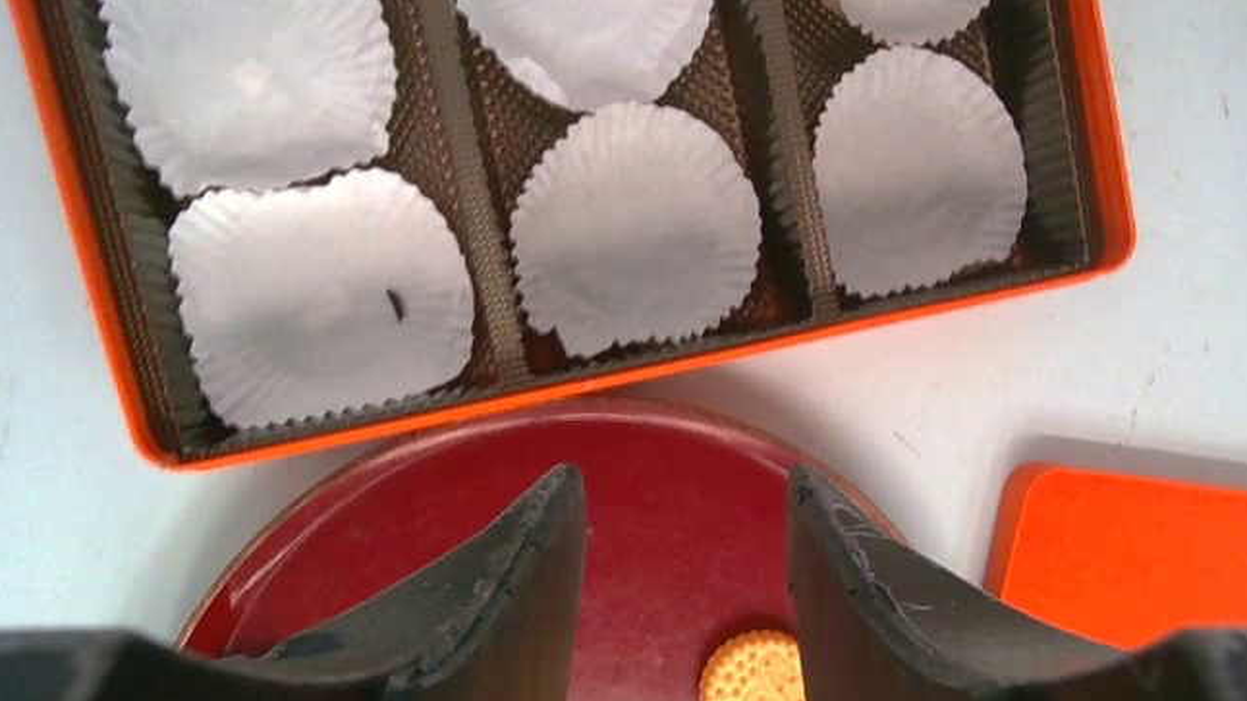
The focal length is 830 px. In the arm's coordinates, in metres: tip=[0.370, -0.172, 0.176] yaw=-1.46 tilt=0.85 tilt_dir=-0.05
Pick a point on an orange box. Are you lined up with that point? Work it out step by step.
Orange box: at (1033, 45)
Where the gripper would land if lowered vertically: (613, 416)
Offset right in the image ~ 0.151 m
Offset up in the image ~ 0.133 m
Image right, in the arm's axes = (cos(yaw), sin(yaw)) = (cos(-1.46), sin(-1.46)) = (0.111, -0.994)
Image up, in the arm's axes = (-sin(yaw), cos(yaw)) = (0.994, 0.111)
Move = offset right * image right + offset up * image up = 0.151 * (0.111, -0.994) + 0.133 * (0.994, 0.111) = (0.149, -0.135) m
Goal = tip + move = (0.370, -0.172) + (0.149, -0.135) = (0.519, -0.307) m
Distance to move = sqrt(0.149**2 + (-0.135)**2) = 0.201 m
Lined up (within 0.02 m)? 0.201 >= 0.02, so no
